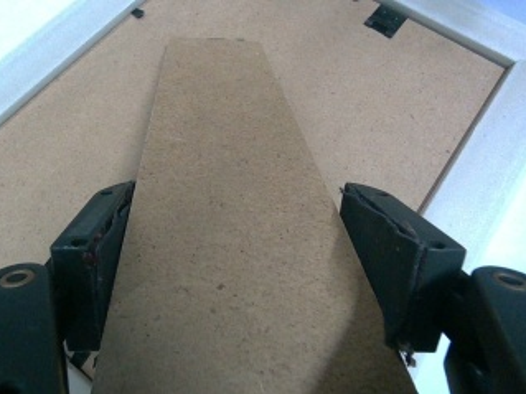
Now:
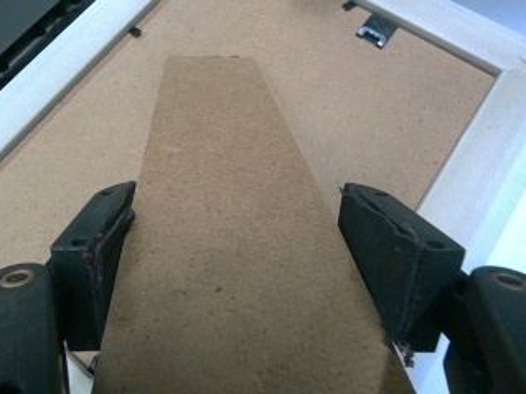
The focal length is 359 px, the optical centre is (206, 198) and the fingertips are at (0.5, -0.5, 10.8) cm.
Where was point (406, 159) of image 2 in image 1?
[417, 146]
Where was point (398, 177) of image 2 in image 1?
[409, 164]
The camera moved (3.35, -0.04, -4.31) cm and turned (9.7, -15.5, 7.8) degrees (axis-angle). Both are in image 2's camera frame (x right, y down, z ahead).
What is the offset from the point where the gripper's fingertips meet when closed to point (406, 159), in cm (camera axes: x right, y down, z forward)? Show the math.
Match in image 1: (417, 146)
Lens distortion: small
Without the rotation = (417, 146) rotated by (-9.7, 15.5, -7.8) degrees = (563, 161)
Parallax in x = 563 - 406 = 157 px
Pixels from centre = 563 - 206 = 357 px
Depth = (focal length * move right - pixels from centre * move ahead) / parallax = (359 * 3.35 - 357 * (-4.31)) / 157 = (1202.65 - (-1538.67)) / 157 = 2741.32 / 157 = 17.5 cm
Right of the camera = (x - centre x) * depth / focal length = (406 - 206) * 17.5 / 359 = 9.7 cm
Down from the camera = (y - centre y) * depth / focal length = (159 - 198) * 17.5 / 359 = -1.9 cm
From the fingertips = (right, down, depth) - fingertips = (9.7, -1.9, 17.5) - (0.5, -0.5, 10.8) = (9.2, -1.4, 6.7) cm
Between the fingers? no
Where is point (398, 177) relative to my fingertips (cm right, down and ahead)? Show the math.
Match in image 1: (409, 164)
Lens distortion: small
Without the rotation = (409, 164) rotated by (-9.7, 15.5, -7.8) degrees = (557, 184)
Parallax in x = 557 - 398 = 159 px
Pixels from centre = 557 - 206 = 351 px
Depth = (focal length * move right - pixels from centre * move ahead) / parallax = (359 * 3.35 - 351 * (-4.31)) / 159 = (1202.65 - (-1512.81)) / 159 = 2715.46 / 159 = 17.1 cm
Right of the camera = (x - centre x) * depth / focal length = (398 - 206) * 17.1 / 359 = 9.1 cm
Down from the camera = (y - centre y) * depth / focal length = (177 - 198) * 17.1 / 359 = -1.0 cm
From the fingertips = (right, down, depth) - fingertips = (9.1, -1.0, 17.1) - (0.5, -0.5, 10.8) = (8.6, -0.5, 6.3) cm
Between the fingers? no
